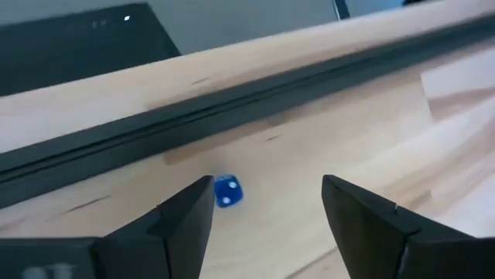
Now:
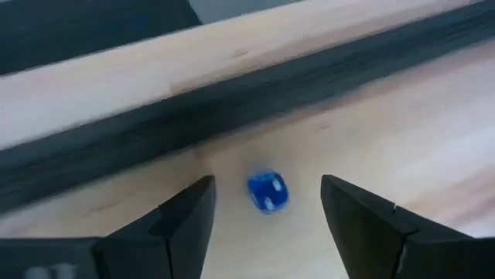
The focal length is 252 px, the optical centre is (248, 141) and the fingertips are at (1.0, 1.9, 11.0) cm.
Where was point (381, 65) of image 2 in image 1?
[319, 88]
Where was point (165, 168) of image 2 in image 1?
[138, 171]
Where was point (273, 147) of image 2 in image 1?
[231, 154]
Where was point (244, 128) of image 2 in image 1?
[206, 138]
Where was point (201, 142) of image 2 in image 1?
[169, 149]
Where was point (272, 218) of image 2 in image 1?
[229, 213]
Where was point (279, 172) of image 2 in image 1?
[234, 174]
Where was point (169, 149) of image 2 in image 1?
[142, 156]
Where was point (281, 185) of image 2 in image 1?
[236, 184]
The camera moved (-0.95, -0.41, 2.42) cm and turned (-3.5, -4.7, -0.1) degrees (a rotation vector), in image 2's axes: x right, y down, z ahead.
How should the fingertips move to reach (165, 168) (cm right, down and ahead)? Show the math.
In image 1: (138, 171)
Lens distortion: small
With the camera's turn undone = (138, 171) rotated by (3.5, 4.7, 0.1) degrees = (162, 155)
Disparity in y = 155 - 168 = -13 px
Pixels from centre = 155 - 141 = 14 px
Depth = (focal length * move down - pixels from centre * move ahead) / disparity = (252 * (-0.41) - 14 * 2.42) / (-13) = (-103.32 - 33.88) / (-13) = -137.2 / (-13) = 10.6 cm
Right of the camera = (x - centre x) * depth / focal length = (165 - 248) * 10.6 / 252 = -3.5 cm
Down from the camera = (y - centre y) * depth / focal length = (168 - 141) * 10.6 / 252 = 1.1 cm
Offset = (right, down, depth) - fingertips = (-3.5, 1.1, 10.6) - (1.0, 1.9, 11.0) = (-4.5, -0.8, -0.4) cm
Between the fingers? maybe
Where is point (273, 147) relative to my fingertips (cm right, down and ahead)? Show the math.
In image 1: (231, 154)
Lens distortion: small
With the camera's turn undone = (231, 154) rotated by (3.5, 4.7, 0.1) degrees = (252, 139)
Disparity in x = 252 - 273 = -21 px
Pixels from centre = 252 - 248 = 4 px
Depth = (focal length * move right - pixels from centre * move ahead) / disparity = (252 * (-0.95) - 4 * 2.42) / (-21) = (-239.4 - 9.68) / (-21) = -249.08 / (-21) = 11.9 cm
Right of the camera = (x - centre x) * depth / focal length = (273 - 248) * 11.9 / 252 = 1.2 cm
Down from the camera = (y - centre y) * depth / focal length = (147 - 141) * 11.9 / 252 = 0.3 cm
Offset = (right, down, depth) - fingertips = (1.2, 0.3, 11.9) - (1.0, 1.9, 11.0) = (0.2, -1.6, 0.9) cm
Between the fingers? maybe
